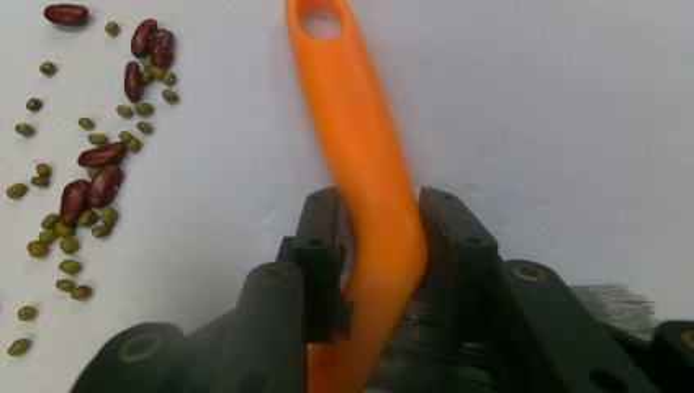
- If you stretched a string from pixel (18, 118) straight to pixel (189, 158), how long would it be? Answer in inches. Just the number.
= 2.7
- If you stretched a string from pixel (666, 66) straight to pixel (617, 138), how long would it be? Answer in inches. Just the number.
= 1.3
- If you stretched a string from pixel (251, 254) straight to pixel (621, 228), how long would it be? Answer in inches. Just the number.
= 4.4
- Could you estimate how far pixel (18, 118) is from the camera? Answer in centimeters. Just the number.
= 13.0
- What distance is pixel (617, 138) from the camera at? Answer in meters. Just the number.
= 0.113
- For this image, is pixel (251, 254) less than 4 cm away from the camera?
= No.
